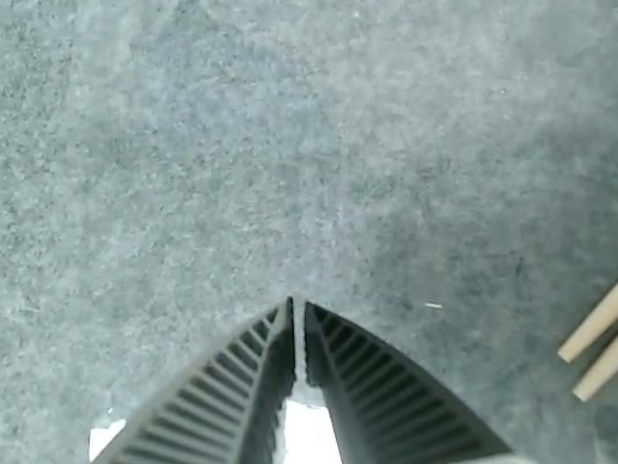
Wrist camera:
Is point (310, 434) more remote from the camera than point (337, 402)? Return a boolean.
True
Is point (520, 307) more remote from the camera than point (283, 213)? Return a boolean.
False
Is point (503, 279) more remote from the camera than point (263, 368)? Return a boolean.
True
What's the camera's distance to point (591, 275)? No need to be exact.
About 0.14 meters
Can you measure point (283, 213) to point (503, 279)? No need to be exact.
About 0.07 meters
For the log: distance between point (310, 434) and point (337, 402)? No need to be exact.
About 0.07 meters
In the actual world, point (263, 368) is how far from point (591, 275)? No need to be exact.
About 0.09 meters
